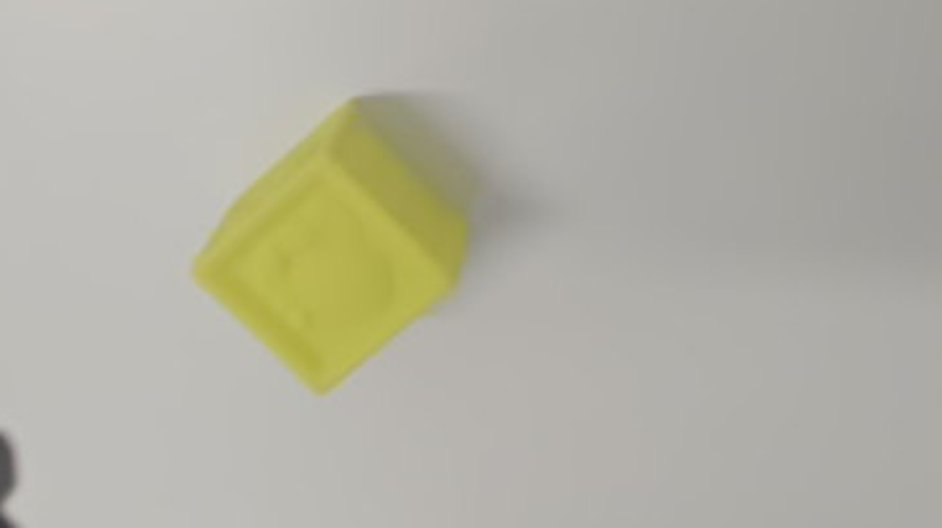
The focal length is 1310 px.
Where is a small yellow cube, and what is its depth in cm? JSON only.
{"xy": [339, 245], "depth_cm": 36.7}
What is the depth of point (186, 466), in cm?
44.2
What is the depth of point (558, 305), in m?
0.426
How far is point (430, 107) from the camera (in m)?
0.406
